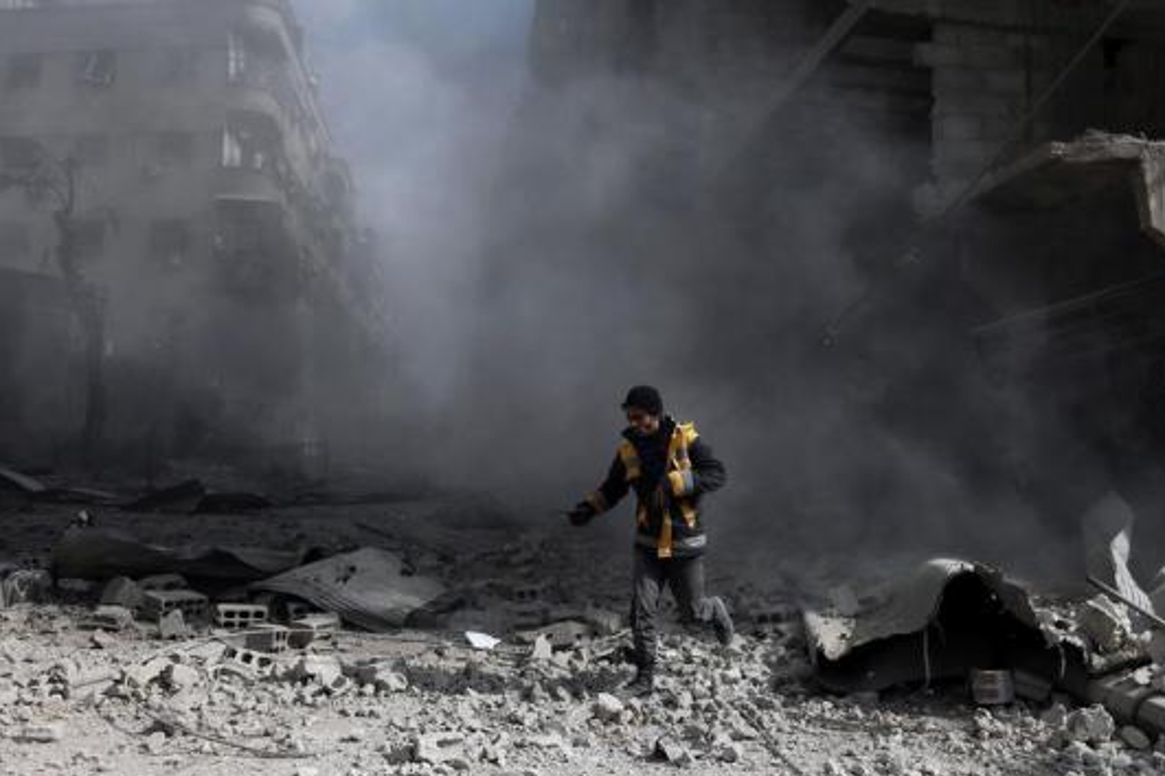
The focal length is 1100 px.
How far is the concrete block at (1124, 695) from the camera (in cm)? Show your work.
Edge pixels: (1089, 685), (1136, 716)
True size ≈ 25.8 cm
Apparent size = sqrt((1136 - 1089)^2 + (716 - 685)^2) = 56 px
Depth = focal length * true size / apparent size = 1100 * 25.8 / 56 = 506.8 cm
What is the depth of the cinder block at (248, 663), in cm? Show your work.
Edge pixels: (222, 657), (275, 666)
True size ≈ 28.7 cm
Apparent size = sqrt((275 - 222)^2 + (666 - 657)^2) = 54 px
Depth = focal length * true size / apparent size = 1100 * 28.7 / 54 = 584.6 cm
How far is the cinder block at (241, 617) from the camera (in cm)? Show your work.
Edge pixels: (213, 616), (268, 616)
True size ≈ 34.0 cm
Apparent size = 268 - 213 = 55 px
Depth = focal length * true size / apparent size = 1100 * 34.0 / 55 = 680.0 cm
